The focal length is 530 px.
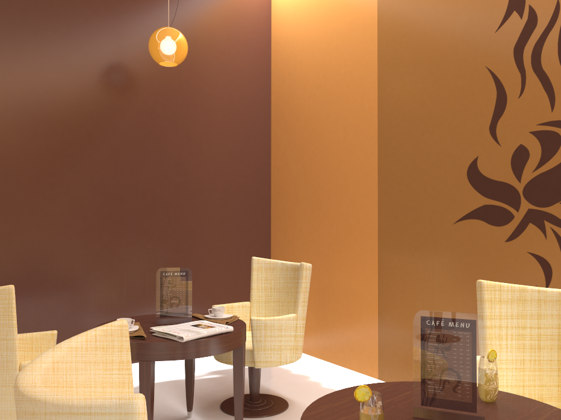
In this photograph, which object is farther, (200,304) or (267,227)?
(267,227)

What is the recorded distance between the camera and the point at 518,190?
3057 mm

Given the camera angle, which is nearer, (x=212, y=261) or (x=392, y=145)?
(x=392, y=145)

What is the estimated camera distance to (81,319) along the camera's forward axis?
4.23m

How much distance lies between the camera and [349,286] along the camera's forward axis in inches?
169

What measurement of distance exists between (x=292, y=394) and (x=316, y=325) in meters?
0.80

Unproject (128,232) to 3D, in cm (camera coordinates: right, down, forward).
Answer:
(-127, 19, 448)

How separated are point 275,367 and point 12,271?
2.28 m

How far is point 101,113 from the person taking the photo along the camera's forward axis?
436 centimetres

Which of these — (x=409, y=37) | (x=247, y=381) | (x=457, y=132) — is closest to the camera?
(x=457, y=132)

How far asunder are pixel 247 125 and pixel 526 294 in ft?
10.9

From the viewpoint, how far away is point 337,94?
4446 mm

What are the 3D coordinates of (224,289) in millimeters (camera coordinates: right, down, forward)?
(-525, 748, 4995)

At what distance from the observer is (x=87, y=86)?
430cm

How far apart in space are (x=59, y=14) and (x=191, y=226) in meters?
2.01

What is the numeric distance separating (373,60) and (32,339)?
301 centimetres

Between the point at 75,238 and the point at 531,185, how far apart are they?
10.8 feet

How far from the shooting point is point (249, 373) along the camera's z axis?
3710 millimetres

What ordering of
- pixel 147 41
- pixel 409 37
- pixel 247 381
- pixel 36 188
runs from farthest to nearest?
pixel 147 41 → pixel 247 381 → pixel 36 188 → pixel 409 37

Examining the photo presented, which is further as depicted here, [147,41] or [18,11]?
[147,41]

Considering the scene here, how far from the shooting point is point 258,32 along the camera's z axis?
17.2 ft

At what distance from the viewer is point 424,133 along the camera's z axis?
12.0 feet

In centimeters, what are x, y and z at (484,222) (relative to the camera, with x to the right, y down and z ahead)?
(125, 8, 324)
